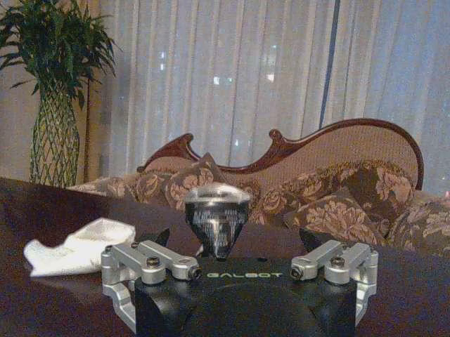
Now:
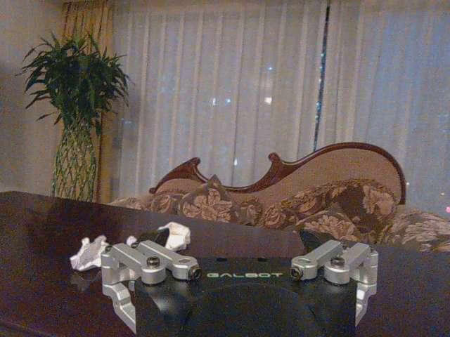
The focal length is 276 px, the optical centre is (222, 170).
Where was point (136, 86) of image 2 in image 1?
[124, 53]
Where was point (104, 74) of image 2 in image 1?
[86, 36]
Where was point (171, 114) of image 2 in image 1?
[164, 86]
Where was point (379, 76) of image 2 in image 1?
[396, 46]
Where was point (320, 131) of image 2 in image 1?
[327, 107]
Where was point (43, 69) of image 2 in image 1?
[13, 29]
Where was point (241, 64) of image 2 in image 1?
[241, 30]
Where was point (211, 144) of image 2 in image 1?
[207, 120]
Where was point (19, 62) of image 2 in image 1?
out of view
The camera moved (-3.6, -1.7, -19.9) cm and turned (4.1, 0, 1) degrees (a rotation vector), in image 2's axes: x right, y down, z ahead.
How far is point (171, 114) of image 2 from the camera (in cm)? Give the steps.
Same point in image 1: (164, 86)
Lens distortion: small
With the camera's turn undone = (164, 86) rotated by (-4.1, 0, -1) degrees = (164, 108)
Parallax in x = 164 − 171 = -7 px, too small to triangulate
Estimated depth ≈ 272.0 cm
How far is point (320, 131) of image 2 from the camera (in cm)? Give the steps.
Same point in image 1: (327, 107)
Lens distortion: small
With the camera's turn undone = (327, 107) rotated by (-4.1, 0, -1) degrees = (325, 126)
Parallax in x = 325 − 320 = 5 px, too small to triangulate
Estimated depth ≈ 240.5 cm
